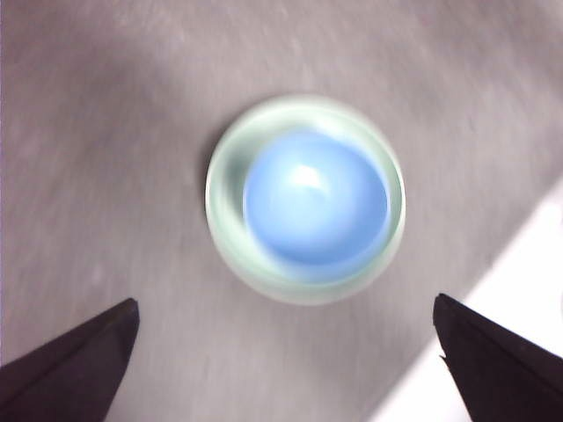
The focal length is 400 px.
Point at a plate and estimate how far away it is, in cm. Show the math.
Position in the image: (230, 205)
Edge pixels: (205, 200), (405, 200)
Apparent span = 405 - 205 = 200 px
Physical span ~ 20.0 cm
Distance from the camera = focal length * physical span / apparent span = 400 * 20.0 / 200 = 40.0 cm
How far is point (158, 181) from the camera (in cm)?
39.0
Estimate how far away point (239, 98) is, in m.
0.41
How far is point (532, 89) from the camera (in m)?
0.47
